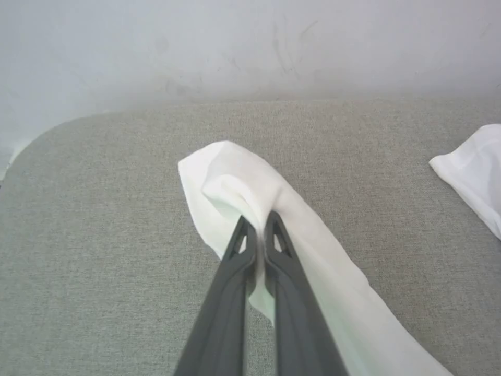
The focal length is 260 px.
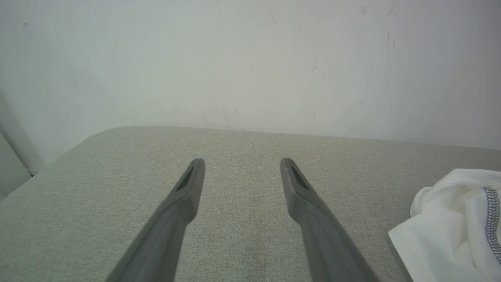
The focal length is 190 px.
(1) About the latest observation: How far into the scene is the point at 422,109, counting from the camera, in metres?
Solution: 0.550
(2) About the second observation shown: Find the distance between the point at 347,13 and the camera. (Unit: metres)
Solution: 0.442
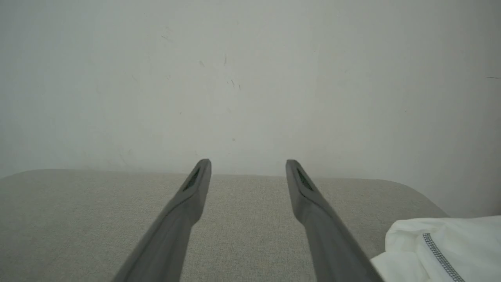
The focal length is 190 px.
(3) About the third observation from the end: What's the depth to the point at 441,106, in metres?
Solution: 0.252
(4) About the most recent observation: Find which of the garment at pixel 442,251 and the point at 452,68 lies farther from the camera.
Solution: point at 452,68
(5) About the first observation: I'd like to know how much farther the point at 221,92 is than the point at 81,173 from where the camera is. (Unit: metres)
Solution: 0.176
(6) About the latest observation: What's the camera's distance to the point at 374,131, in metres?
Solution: 0.541
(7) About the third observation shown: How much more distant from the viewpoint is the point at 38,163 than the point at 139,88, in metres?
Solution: 0.144
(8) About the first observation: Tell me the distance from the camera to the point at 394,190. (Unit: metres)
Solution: 0.202
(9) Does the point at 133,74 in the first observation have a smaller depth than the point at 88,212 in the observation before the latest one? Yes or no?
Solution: no
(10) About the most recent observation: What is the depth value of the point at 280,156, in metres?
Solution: 0.605
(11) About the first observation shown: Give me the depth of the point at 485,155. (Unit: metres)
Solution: 0.185
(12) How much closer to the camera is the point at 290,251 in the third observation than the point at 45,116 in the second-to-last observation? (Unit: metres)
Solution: 0.386
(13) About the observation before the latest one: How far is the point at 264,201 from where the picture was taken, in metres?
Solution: 0.246
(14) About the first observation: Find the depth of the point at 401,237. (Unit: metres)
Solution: 0.181
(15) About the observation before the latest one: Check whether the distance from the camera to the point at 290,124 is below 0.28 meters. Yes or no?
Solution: no
